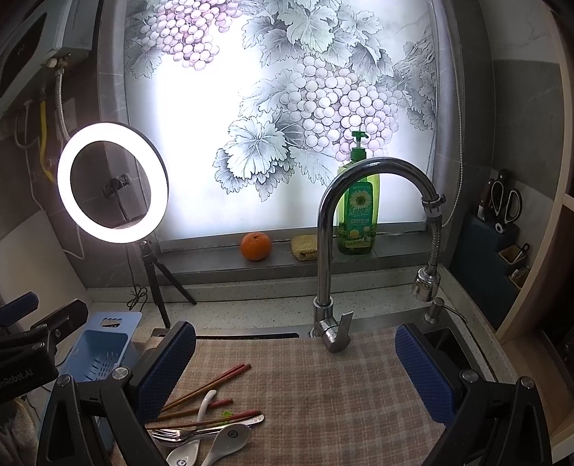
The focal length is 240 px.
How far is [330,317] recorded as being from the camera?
400 millimetres

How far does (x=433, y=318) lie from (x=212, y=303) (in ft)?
1.726

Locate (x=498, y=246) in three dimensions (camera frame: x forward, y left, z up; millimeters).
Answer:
(358, -447, -16)

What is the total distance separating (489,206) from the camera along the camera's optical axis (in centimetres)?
39.0

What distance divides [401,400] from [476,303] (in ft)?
1.057

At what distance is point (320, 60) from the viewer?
0.408 metres

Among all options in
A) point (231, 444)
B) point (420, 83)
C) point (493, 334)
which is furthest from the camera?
point (420, 83)

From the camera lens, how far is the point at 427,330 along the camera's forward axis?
0.414 meters

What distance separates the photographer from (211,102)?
0.448 m

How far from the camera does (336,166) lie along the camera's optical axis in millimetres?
528

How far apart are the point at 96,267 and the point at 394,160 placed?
2.487ft

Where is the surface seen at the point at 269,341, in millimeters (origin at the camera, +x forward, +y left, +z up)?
(399, 33, -195)

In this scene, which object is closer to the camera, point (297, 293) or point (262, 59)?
point (262, 59)

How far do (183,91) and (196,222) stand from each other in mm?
332

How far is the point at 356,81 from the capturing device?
0.430 meters

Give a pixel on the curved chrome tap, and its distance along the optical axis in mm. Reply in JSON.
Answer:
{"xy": [328, 257], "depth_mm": 348}

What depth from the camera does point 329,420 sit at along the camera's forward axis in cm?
25.4
